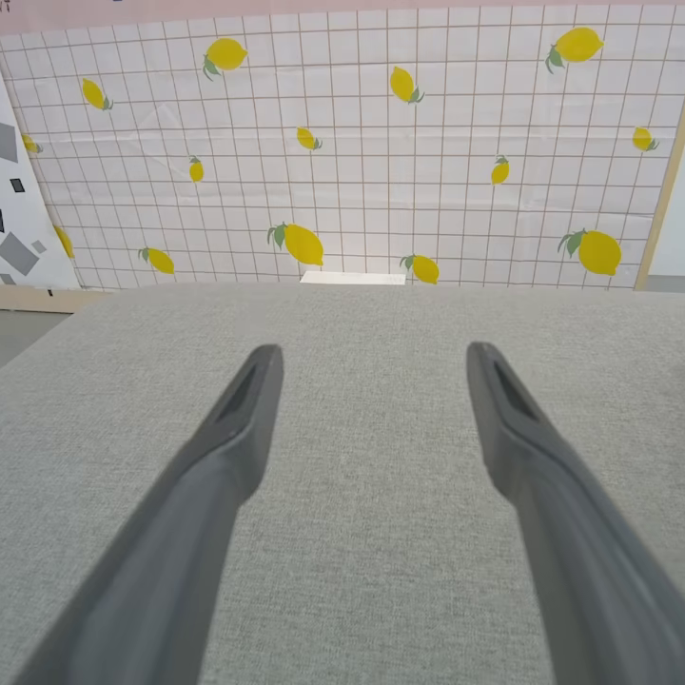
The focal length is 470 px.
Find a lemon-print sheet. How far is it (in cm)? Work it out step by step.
Pixel: (430, 144)
Edge pixels: (24, 144), (673, 144)
Apparent size = 673 - 24 = 649 px
Physical size ≈ 124.2 cm
Depth = focal length × physical size / apparent size = 470 × 124.2 / 649 = 89.9 cm
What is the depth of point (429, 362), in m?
0.33
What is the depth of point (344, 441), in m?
0.27
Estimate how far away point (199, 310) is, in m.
0.44
